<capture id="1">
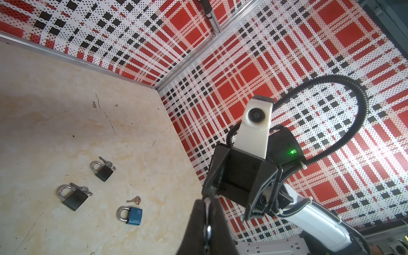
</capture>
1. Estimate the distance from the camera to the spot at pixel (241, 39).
71.9 centimeters.
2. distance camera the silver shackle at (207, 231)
6.9 centimeters.
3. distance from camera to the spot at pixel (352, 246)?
30.8 centimeters.
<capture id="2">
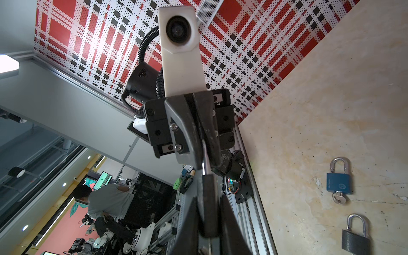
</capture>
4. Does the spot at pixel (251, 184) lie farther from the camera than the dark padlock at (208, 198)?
Yep.
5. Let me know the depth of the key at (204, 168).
8.7 centimeters.
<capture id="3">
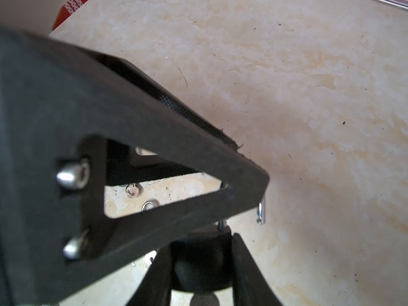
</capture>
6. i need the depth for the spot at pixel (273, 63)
31.2 centimeters.
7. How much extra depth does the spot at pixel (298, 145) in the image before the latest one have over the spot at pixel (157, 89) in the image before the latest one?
24.3 centimeters.
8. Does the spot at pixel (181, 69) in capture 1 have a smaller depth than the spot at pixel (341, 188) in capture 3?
Nope.
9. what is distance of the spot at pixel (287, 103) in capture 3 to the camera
28.6 centimeters.
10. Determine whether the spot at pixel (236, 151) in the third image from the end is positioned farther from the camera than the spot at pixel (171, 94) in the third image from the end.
Nope.
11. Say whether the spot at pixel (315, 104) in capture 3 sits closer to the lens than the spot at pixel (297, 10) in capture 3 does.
Yep.
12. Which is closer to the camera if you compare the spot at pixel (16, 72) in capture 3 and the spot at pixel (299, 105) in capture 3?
The spot at pixel (16, 72) in capture 3.
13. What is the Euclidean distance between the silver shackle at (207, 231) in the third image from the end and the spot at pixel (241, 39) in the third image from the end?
81.2 centimeters.
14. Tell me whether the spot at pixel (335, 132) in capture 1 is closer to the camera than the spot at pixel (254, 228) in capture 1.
Yep.
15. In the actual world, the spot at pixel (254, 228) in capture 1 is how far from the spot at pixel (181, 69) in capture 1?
87.5 centimeters.
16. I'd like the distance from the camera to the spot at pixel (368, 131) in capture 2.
29.7 centimeters.
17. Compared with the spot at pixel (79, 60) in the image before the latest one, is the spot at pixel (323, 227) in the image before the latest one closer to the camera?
Yep.
